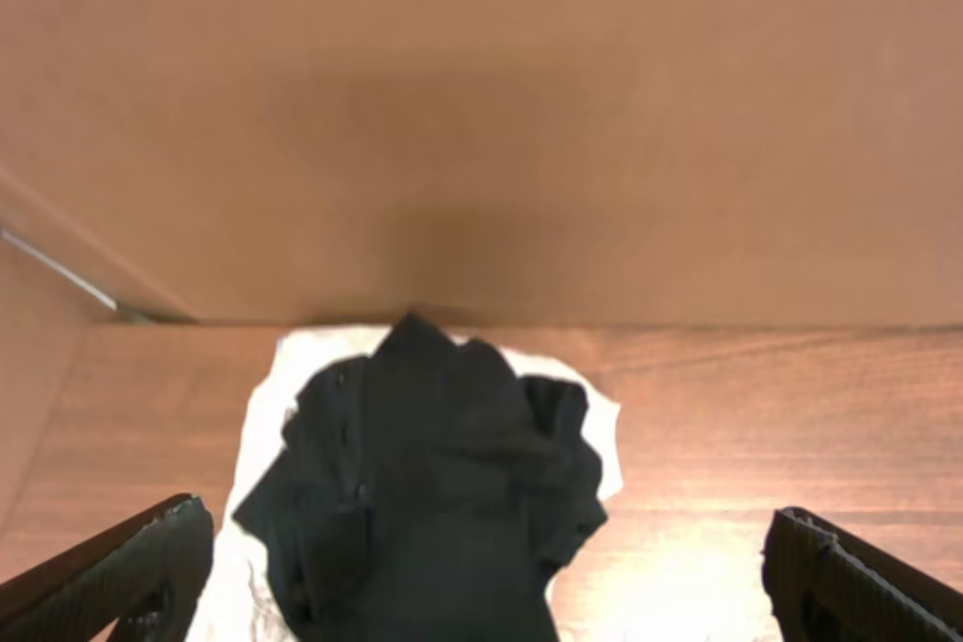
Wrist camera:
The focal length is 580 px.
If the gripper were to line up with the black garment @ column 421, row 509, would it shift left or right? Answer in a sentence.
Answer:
It's left for the black garment @ column 421, row 509.
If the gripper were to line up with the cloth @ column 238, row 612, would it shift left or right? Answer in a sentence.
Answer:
It's left for the cloth @ column 238, row 612.
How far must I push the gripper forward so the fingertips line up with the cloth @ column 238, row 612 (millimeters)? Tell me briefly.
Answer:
Still 168 mm.
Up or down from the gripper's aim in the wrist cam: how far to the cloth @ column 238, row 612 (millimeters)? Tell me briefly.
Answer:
244 mm down.
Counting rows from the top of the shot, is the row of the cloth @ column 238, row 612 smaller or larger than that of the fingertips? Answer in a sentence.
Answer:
The row number is larger for the cloth @ column 238, row 612.
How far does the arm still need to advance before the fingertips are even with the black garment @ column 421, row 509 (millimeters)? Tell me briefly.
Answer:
Around 185 mm to go.
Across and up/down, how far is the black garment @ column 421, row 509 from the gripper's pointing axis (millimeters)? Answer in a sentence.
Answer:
Move the gripper 41 mm left and 174 mm down.
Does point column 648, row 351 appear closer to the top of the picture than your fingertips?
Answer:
Yes.
